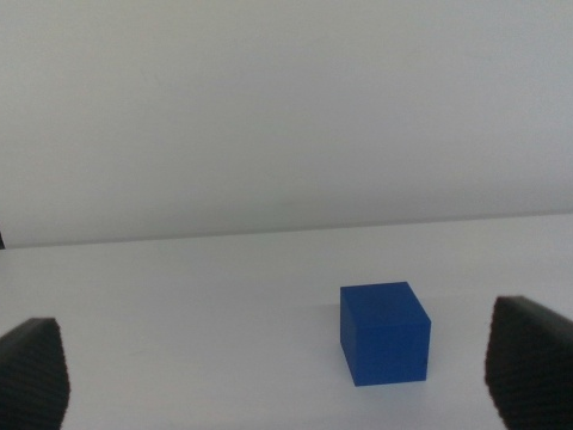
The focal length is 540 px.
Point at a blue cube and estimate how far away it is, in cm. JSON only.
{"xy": [383, 332], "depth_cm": 35.5}
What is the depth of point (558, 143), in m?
0.615
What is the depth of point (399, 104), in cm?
58.8
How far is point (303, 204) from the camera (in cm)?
63.3
